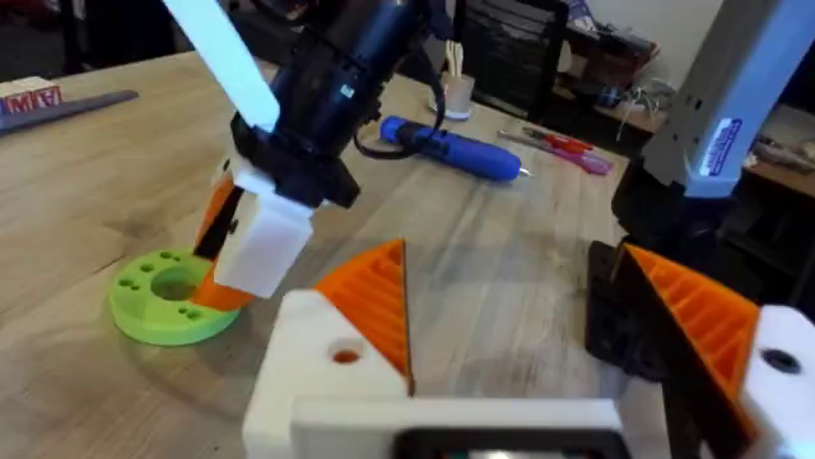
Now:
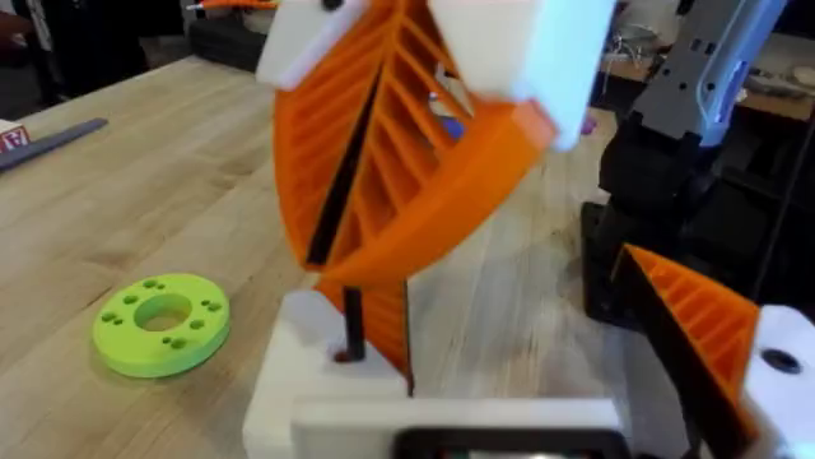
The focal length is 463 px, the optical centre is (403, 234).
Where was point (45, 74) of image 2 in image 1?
[72, 42]
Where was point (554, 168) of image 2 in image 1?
[568, 204]
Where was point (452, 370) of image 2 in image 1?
[451, 384]
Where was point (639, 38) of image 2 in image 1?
[658, 92]
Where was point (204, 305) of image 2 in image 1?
hidden
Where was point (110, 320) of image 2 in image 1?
[126, 285]
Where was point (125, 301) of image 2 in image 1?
[142, 268]
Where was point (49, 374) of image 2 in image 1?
[56, 329]
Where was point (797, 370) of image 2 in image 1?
on the gripper
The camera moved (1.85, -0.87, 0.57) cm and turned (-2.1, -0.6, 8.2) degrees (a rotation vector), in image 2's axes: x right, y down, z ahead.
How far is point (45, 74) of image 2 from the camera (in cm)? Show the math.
In image 1: (72, 42)
Lens distortion: small
With the camera's turn undone = (72, 42) rotated by (2.1, 0.6, -8.2) degrees = (49, 73)
Disparity in x = 49 − 45 = 4 px, too small to triangulate
Depth ≈ 204.3 cm
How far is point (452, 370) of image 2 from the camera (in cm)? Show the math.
In image 1: (451, 384)
Lens distortion: small
With the camera's turn undone = (451, 384) rotated by (2.1, 0.6, -8.2) degrees = (475, 357)
Disparity in x = 475 − 452 = 23 px
Pixels from centre = 475 − 403 = 72 px
Depth = (focal length × move right − pixels from centre × move ahead) / disparity = (463 × 1.85 − 72 × 0.57) / 23 = (856.55 − 41.04) / 23 = 815.51 / 23 = 35.5 cm
